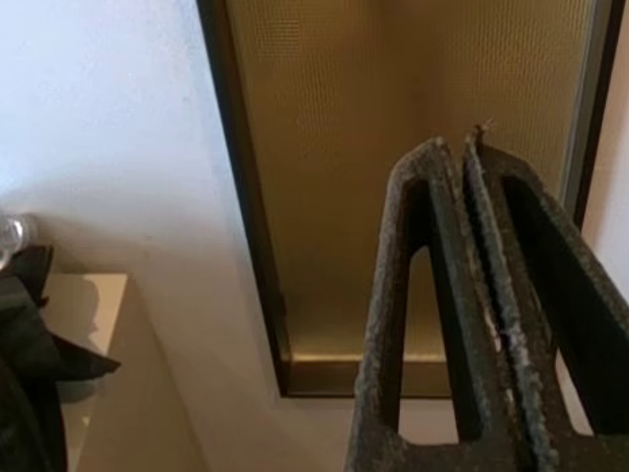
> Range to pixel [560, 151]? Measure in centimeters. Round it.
62 cm
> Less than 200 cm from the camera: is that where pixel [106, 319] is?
Yep
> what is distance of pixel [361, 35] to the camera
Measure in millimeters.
570 mm
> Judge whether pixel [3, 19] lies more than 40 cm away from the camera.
Yep
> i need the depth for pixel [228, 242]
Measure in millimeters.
757 mm
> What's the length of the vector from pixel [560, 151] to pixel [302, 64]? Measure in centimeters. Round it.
19 cm
